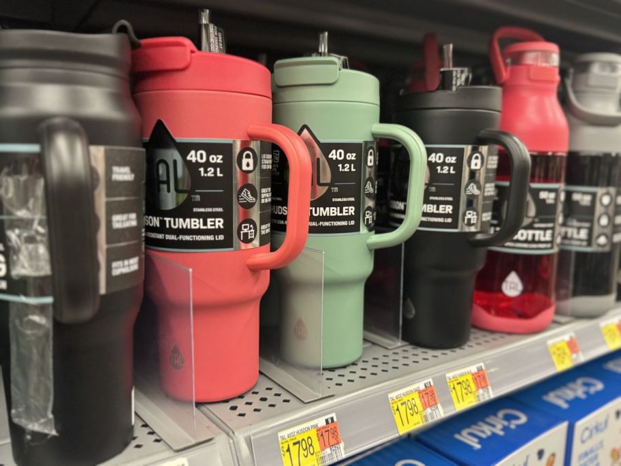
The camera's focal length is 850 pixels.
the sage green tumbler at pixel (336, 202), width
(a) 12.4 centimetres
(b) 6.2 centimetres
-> (a)
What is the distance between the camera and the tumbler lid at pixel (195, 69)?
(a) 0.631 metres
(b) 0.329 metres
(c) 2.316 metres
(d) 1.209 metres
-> (a)
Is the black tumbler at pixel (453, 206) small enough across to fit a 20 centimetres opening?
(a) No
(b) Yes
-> (b)
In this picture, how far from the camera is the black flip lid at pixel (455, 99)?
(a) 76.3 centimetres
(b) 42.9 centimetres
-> (a)
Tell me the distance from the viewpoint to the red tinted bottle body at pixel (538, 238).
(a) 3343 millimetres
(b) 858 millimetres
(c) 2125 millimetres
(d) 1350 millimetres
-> (b)
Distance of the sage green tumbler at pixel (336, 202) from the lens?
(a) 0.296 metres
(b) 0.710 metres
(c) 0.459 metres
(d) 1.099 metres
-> (b)
